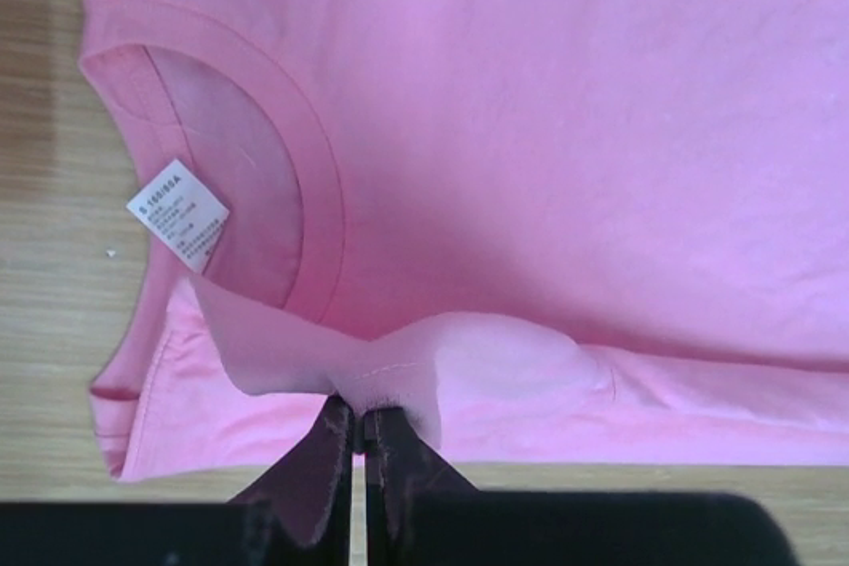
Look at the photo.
Question: I need the width of the small white tag at [176, 207]. In cm, please. Reply in plain English.
Answer: About 3.6 cm.

Question: Looking at this photo, what's the depth of the small white tag at [176, 207]? In cm, please. Reply in plain English.
Answer: Maybe 26.7 cm.

Question: How far from the camera would you say the pink cloth at [549, 179] is? In cm, please. Reply in plain English.
Answer: It's 28.5 cm away.

